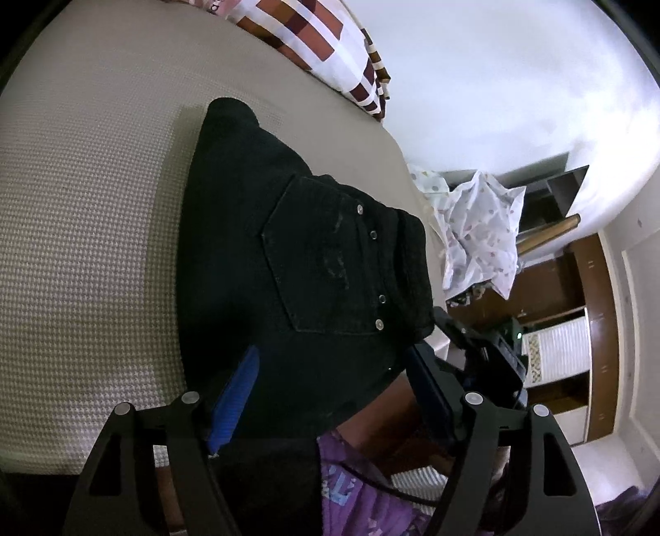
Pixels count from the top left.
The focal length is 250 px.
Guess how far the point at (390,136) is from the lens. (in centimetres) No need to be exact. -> 63 centimetres
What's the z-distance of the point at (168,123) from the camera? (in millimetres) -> 140 millimetres
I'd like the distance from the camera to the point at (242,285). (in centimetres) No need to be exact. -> 14 centimetres
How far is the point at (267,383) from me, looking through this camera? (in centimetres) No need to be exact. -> 13 centimetres
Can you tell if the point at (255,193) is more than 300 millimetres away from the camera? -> No
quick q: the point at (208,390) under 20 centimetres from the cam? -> Yes
